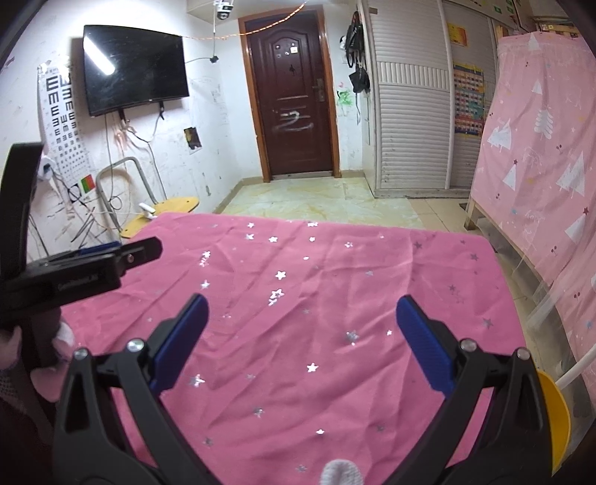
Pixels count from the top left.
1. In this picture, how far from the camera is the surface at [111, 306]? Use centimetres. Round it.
20 centimetres from the camera.
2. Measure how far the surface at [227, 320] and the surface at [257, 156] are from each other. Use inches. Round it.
Just about 101 inches.
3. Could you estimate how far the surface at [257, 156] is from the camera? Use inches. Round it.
About 99 inches from the camera.
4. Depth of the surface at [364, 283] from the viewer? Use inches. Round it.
8 inches, roughly.
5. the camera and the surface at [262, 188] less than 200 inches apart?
Yes
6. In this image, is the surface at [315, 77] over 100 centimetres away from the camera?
Yes
